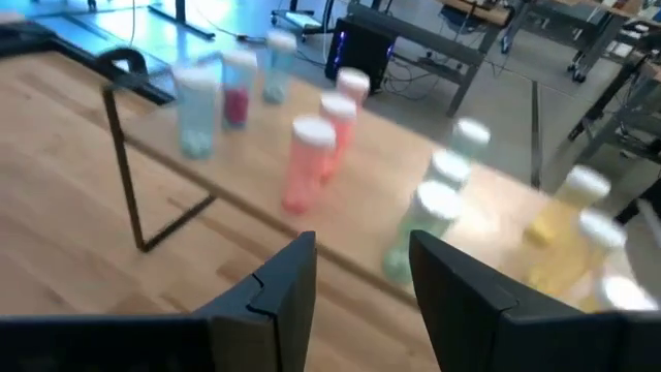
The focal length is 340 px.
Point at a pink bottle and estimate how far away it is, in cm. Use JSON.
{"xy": [313, 138], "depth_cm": 19.3}
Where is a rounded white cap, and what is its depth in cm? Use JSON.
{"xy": [439, 197], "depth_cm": 20.1}
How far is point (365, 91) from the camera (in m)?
0.270
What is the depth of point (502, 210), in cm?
29.7
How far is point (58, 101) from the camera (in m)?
0.482
